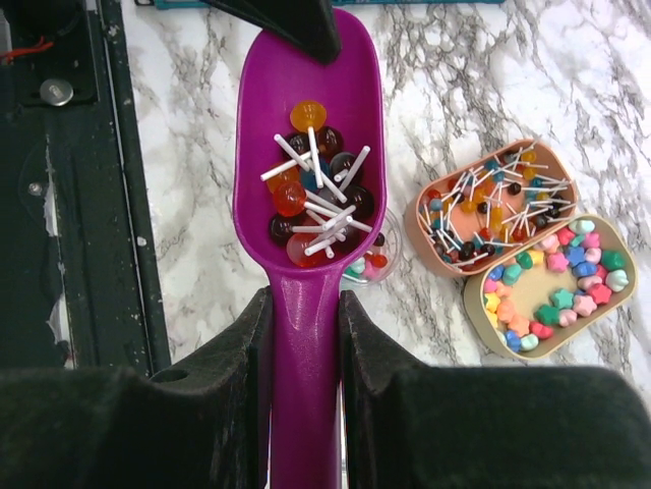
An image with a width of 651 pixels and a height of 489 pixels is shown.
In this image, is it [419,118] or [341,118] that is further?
[419,118]

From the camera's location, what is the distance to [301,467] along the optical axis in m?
0.126

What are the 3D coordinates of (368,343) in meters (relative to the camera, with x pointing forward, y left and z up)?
(0.092, -0.009, -0.022)

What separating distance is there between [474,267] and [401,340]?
0.351 feet

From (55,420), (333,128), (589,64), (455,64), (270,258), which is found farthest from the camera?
(589,64)

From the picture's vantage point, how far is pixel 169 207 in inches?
15.59

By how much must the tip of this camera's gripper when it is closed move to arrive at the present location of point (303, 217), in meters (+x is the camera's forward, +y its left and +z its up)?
(0.010, 0.004, 0.031)

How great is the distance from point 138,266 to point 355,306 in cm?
32.0

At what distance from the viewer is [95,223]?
14.99 inches

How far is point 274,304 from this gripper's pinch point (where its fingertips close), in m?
0.022

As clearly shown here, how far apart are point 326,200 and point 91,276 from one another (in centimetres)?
30.7

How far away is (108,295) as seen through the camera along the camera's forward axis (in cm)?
36.9

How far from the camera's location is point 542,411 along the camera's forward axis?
32mm

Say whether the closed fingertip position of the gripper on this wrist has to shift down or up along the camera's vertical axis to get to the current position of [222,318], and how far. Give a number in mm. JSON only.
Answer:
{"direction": "down", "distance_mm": 49}

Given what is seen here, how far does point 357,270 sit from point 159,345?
19.9 centimetres

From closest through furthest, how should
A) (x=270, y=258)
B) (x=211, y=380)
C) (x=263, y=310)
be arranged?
(x=211, y=380), (x=263, y=310), (x=270, y=258)

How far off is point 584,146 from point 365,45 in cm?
46.3

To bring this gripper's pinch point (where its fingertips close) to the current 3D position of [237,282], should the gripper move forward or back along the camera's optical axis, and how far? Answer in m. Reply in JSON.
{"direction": "forward", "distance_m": 0.243}

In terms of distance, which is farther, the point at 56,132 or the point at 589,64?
the point at 589,64

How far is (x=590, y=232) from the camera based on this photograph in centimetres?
44.4

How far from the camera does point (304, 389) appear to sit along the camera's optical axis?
12.8cm

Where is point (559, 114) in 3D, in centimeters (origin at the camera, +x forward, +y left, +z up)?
(50.7, -29.7, 17.0)

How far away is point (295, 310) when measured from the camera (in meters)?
0.132

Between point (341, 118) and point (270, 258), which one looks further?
point (341, 118)

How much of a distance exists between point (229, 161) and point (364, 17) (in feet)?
0.825

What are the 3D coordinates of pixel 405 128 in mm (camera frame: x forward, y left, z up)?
(462, -89, 137)

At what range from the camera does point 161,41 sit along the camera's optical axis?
432 millimetres
